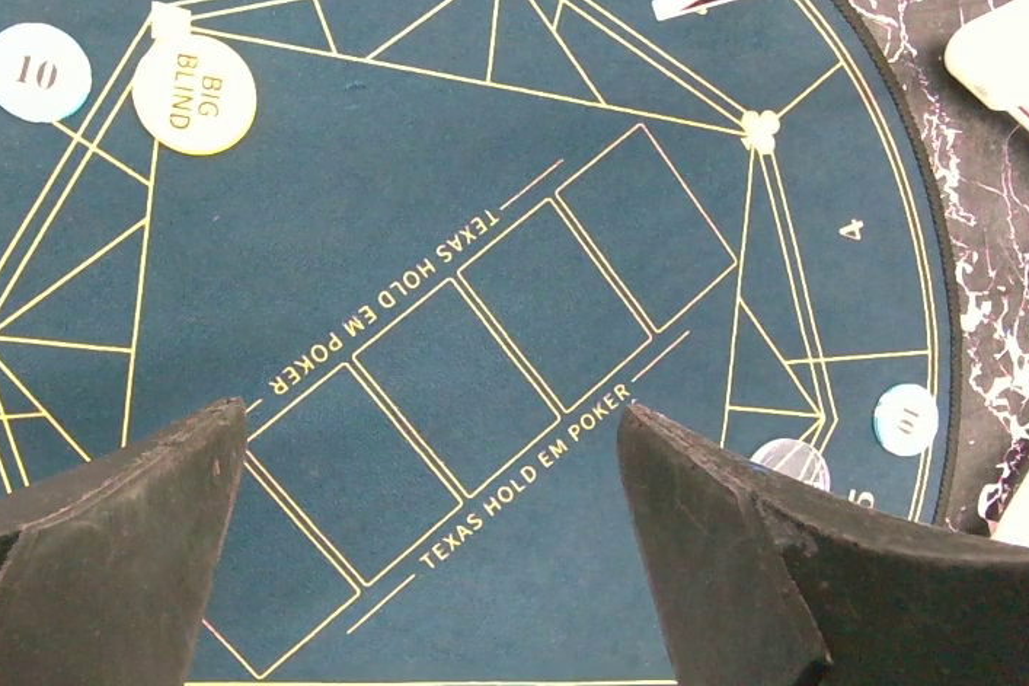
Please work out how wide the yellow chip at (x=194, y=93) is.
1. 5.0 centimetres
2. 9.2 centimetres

1. 5.0 centimetres

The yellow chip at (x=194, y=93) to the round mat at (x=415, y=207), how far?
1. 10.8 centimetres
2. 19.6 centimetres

1. 10.8 centimetres

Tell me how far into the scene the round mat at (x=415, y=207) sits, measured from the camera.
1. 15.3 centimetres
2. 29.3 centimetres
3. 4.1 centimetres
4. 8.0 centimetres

2. 29.3 centimetres

